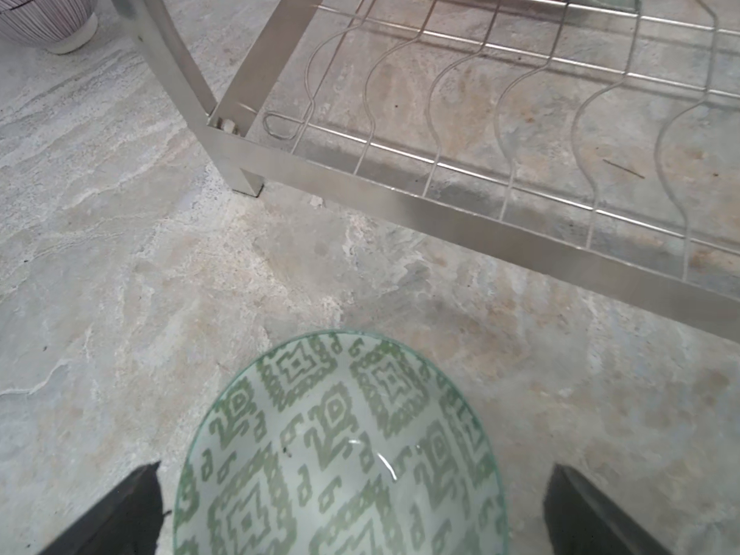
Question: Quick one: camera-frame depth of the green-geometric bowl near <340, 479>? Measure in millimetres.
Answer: 205

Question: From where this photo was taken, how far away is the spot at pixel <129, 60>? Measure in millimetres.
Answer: 319

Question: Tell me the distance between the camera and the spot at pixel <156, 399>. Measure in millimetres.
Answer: 225

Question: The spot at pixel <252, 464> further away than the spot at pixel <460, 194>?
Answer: no

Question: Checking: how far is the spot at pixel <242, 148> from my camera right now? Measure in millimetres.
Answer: 199

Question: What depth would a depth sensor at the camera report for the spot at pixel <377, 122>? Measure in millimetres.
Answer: 273

